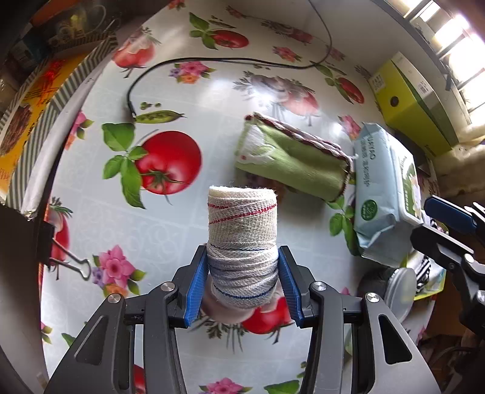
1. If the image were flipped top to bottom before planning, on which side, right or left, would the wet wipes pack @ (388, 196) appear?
Right.
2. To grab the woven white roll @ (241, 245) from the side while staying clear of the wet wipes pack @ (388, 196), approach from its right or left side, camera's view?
Left.
